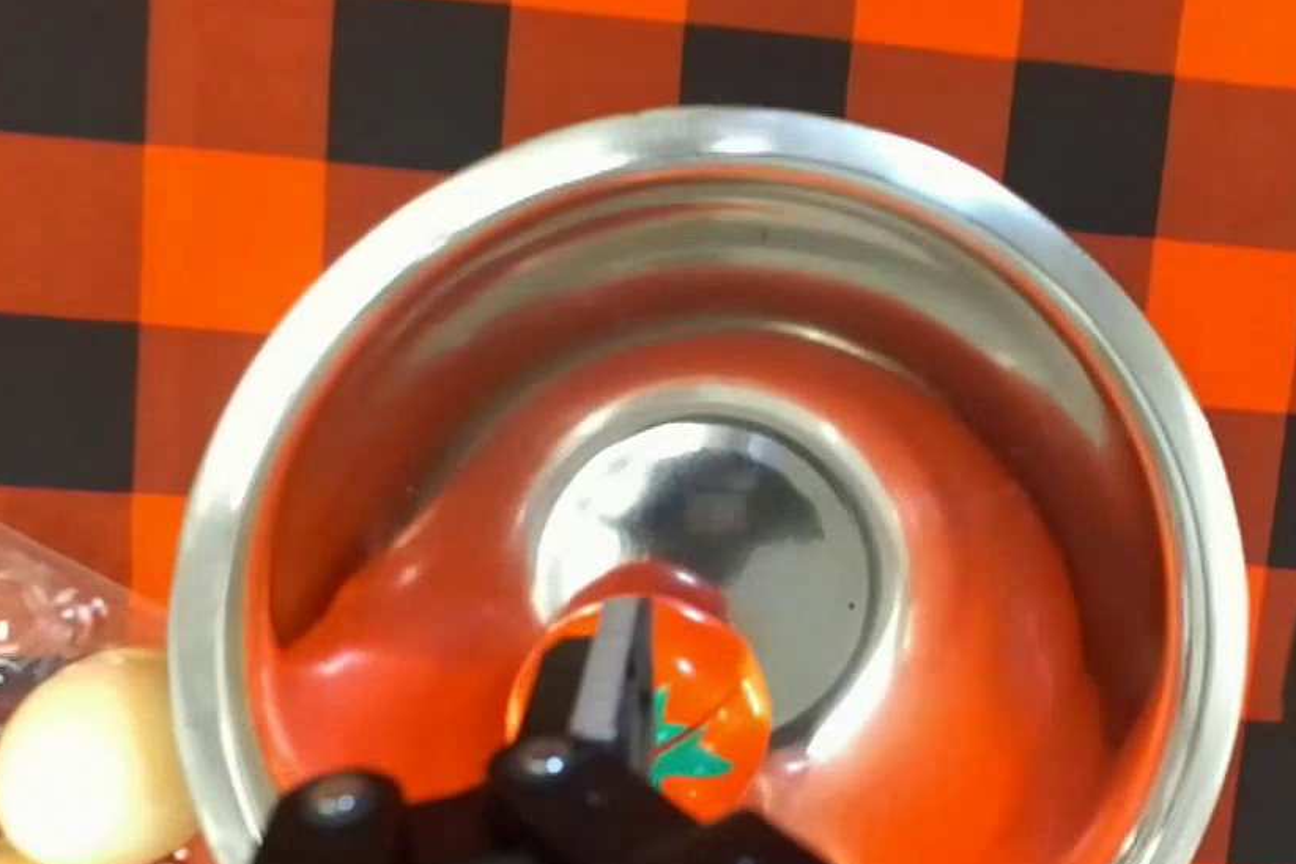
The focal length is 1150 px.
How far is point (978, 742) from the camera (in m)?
0.265
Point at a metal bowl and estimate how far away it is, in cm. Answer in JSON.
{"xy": [722, 347], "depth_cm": 25.9}
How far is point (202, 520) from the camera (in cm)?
20.0
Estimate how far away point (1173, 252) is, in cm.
28.9
